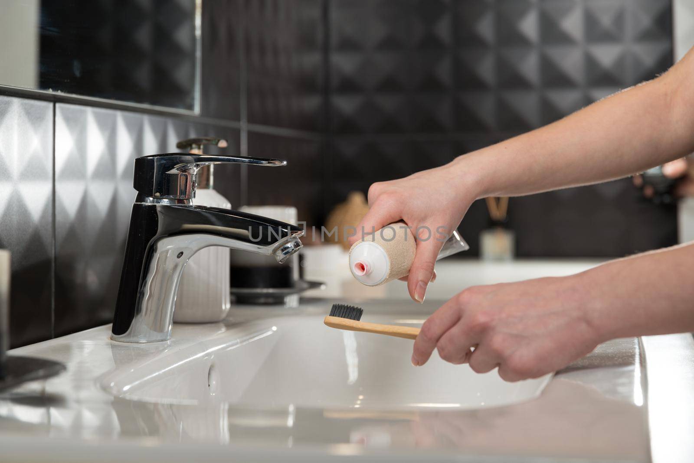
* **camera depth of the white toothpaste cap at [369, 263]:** 29 inches
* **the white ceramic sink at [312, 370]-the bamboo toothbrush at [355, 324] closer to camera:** the bamboo toothbrush
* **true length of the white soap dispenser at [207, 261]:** 7 inches
